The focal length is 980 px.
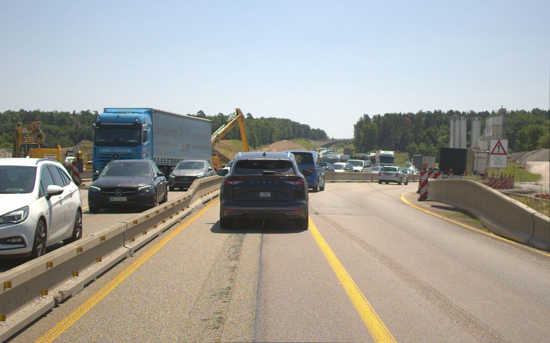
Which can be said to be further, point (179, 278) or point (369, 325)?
point (179, 278)

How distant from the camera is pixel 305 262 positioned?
14.1 m

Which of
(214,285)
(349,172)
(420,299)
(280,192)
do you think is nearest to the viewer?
(420,299)

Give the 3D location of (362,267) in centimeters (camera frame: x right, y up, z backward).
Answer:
(123, -135, -1345)

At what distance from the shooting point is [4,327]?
7.78 meters

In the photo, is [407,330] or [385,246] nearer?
[407,330]

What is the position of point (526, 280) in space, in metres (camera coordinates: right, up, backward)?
(3.22, -1.42, -12.49)

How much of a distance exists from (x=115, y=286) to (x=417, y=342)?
437 cm

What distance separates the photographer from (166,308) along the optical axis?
9.74m

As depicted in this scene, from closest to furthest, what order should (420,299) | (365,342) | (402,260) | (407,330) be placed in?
(365,342) < (407,330) < (420,299) < (402,260)

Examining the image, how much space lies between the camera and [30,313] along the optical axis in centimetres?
855

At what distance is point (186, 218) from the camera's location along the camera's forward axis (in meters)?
22.3

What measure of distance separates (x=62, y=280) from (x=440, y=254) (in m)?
7.69

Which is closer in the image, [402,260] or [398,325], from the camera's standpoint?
[398,325]

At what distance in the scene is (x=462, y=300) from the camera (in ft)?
34.7

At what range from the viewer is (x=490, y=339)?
27.2 feet

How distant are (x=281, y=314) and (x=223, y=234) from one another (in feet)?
31.5

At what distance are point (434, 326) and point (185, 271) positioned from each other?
4.77 meters

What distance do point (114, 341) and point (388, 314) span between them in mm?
2877

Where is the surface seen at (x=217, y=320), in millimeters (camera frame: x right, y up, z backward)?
(-519, -1413, -9157)

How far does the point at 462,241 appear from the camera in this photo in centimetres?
1848

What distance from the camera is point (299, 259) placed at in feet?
47.7

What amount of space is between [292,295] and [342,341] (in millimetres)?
2652
